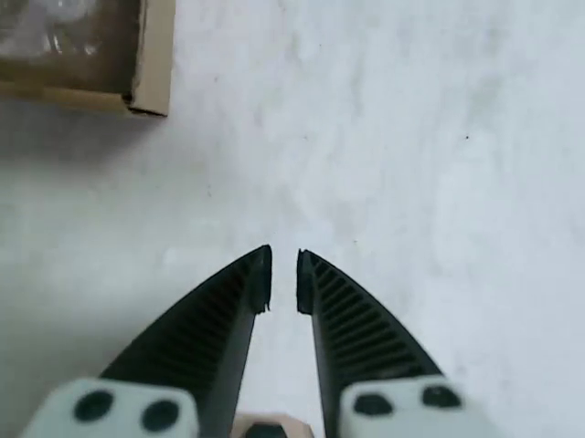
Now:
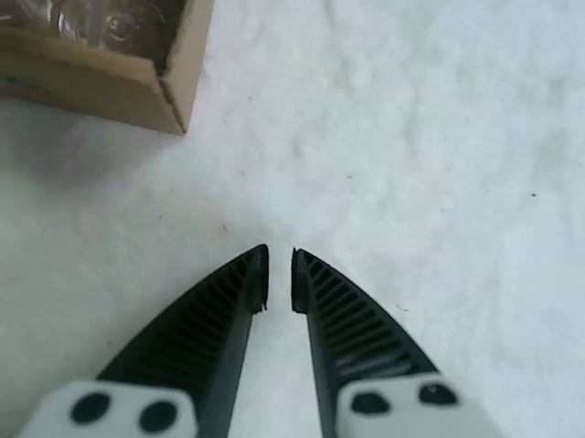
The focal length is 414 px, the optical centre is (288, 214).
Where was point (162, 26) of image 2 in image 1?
[134, 27]
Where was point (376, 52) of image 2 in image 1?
[321, 23]
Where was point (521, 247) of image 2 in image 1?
[455, 183]
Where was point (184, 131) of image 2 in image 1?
[164, 116]
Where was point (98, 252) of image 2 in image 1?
[116, 216]
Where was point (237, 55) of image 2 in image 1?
[200, 42]
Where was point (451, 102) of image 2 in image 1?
[391, 62]
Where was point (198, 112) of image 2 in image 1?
[175, 97]
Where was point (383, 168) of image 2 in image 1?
[333, 128]
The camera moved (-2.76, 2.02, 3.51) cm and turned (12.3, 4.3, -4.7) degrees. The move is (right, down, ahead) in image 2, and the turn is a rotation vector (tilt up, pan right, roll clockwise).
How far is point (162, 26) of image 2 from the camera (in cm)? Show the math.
In image 1: (134, 27)
Lens distortion: small
Without the rotation = (134, 27) rotated by (-12.3, -4.3, 4.7) degrees = (122, 110)
Shift in y = 110 - 26 = 84 px
Pixels from centre = 110 - 214 = -104 px
Depth = (focal length · move down - pixels from centre · move ahead) / shift = (414 · 2.02 - (-104) · 3.51) / 84 = (836.28 - (-365.04)) / 84 = 1201.32 / 84 = 14.3 cm
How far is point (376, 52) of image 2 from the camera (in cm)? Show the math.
In image 1: (321, 23)
Lens distortion: small
Without the rotation = (321, 23) rotated by (-12.3, -4.3, 4.7) degrees = (299, 125)
Shift in x = 299 - 376 = -77 px
Pixels from centre = 299 - 288 = 11 px
Depth = (focal length · move right - pixels from centre · move ahead) / shift = (414 · (-2.76) - 11 · 3.51) / (-77) = (-1142.64 - 38.61) / (-77) = -1181.25 / (-77) = 15.3 cm
